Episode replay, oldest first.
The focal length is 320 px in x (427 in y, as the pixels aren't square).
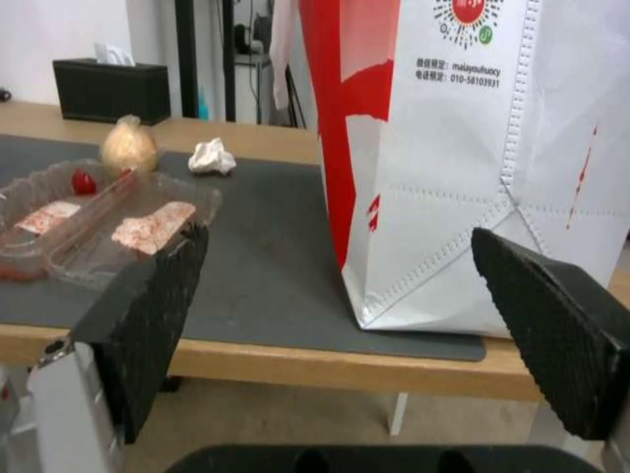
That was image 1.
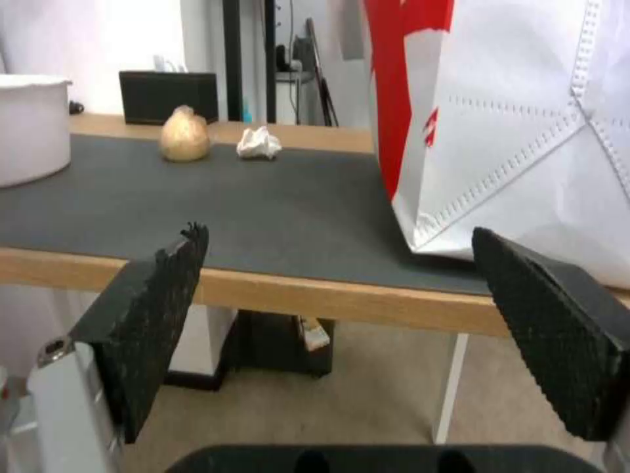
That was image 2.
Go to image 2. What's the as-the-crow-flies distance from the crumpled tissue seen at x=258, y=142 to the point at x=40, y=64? 83.3 centimetres
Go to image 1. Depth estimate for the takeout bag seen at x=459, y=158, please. 22.3 centimetres
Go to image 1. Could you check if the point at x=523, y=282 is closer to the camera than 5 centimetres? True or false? false
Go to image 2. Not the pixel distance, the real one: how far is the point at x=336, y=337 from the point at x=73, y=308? 103.8 centimetres
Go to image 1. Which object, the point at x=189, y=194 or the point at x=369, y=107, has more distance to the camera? the point at x=189, y=194
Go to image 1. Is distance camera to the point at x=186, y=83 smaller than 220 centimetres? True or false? true
